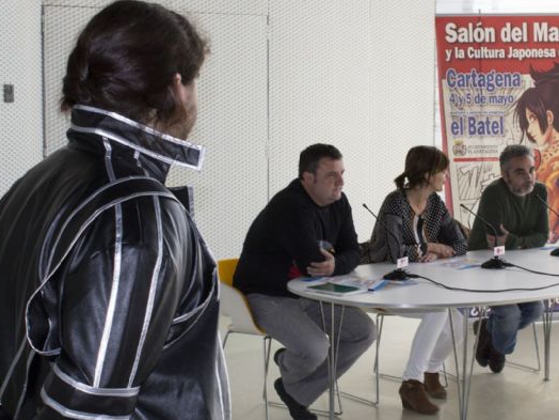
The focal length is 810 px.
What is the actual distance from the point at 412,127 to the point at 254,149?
1264 mm

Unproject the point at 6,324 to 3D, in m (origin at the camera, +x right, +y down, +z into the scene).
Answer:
(-0.37, 0.16, 1.12)

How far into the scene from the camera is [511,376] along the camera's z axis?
4.68m

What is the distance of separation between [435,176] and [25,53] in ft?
9.08

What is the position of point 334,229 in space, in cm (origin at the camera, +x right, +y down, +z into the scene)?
(28, 10, 409)

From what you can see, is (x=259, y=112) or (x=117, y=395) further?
(x=259, y=112)

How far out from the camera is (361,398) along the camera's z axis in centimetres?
430

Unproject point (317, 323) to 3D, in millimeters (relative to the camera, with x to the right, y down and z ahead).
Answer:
(186, 556, 3991)

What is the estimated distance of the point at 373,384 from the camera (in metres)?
4.54

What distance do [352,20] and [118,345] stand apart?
555 centimetres

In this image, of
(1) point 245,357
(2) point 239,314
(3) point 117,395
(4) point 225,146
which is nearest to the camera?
(3) point 117,395

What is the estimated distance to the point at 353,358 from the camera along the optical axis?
3.97m

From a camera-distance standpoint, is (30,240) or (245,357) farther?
(245,357)

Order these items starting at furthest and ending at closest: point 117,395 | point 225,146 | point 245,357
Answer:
point 225,146, point 245,357, point 117,395

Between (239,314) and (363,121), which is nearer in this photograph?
(239,314)

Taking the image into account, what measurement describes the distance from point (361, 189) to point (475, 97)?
47.6 inches

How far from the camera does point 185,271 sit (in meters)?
1.02

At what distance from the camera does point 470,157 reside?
18.3ft

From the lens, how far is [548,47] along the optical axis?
220 inches

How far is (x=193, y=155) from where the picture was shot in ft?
3.67

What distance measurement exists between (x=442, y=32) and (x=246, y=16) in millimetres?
1451

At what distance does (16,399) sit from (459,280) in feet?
9.67

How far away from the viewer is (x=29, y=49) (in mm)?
5366
